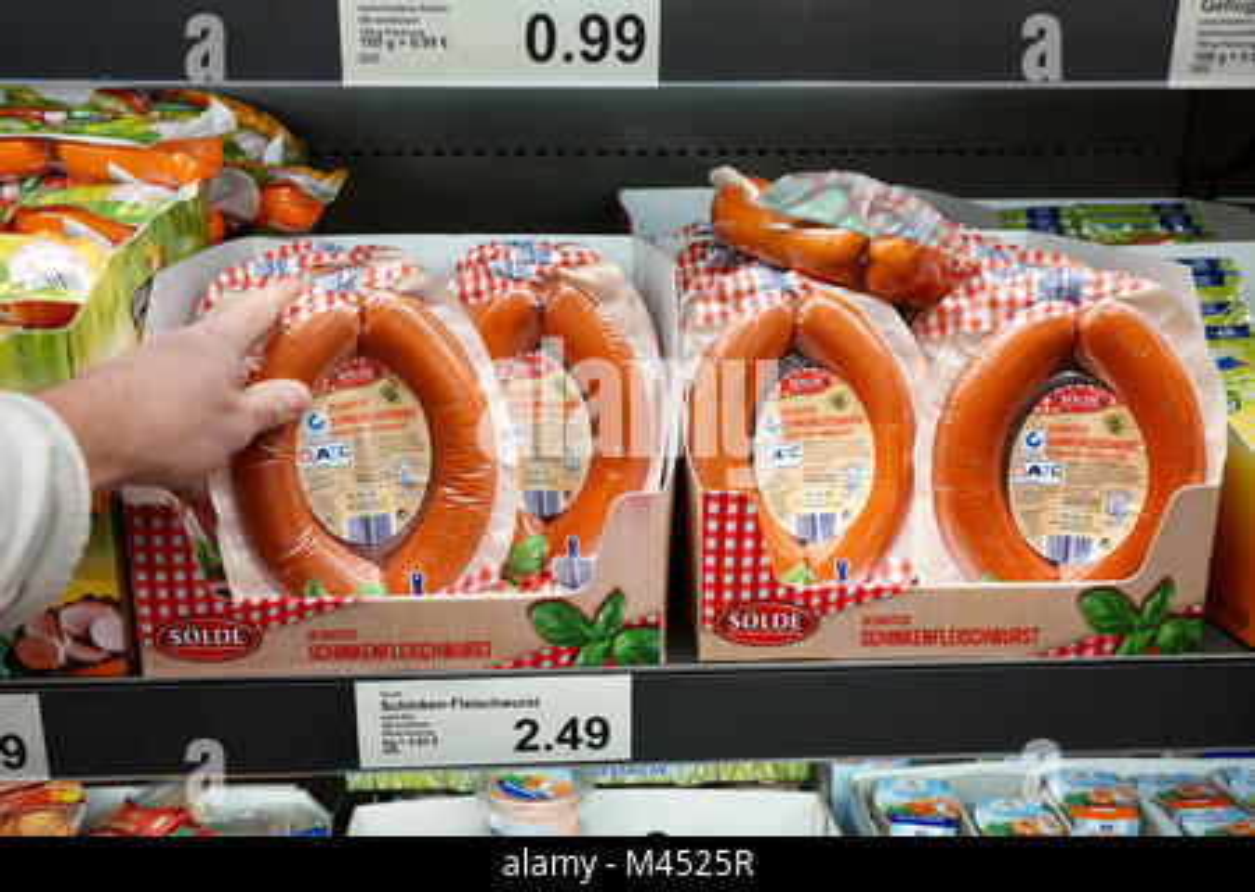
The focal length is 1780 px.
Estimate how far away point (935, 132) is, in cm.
144.4
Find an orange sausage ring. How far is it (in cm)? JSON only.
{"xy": [450, 455], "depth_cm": 107.7}
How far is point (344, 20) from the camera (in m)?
0.93
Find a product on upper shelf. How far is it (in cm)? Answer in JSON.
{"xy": [366, 436], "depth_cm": 108.3}
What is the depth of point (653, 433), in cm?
108.5
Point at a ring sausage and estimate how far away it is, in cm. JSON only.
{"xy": [450, 441], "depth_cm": 107.6}
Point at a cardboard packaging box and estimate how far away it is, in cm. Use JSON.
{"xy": [910, 603], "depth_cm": 102.6}
